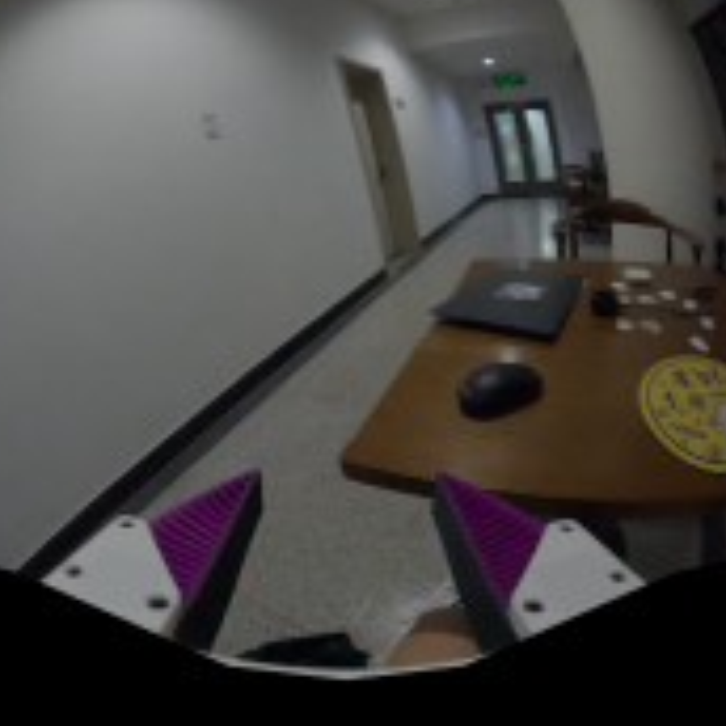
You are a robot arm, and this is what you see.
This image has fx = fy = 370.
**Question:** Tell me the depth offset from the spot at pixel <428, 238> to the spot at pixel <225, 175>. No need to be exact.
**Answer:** roughly -258 cm

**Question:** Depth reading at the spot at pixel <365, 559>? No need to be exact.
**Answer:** roughly 108 cm

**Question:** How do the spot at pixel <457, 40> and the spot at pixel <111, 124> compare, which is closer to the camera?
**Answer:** the spot at pixel <111, 124>

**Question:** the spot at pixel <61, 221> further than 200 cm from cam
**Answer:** no

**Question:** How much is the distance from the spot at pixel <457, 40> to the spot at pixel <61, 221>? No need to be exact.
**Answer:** roughly 469 cm

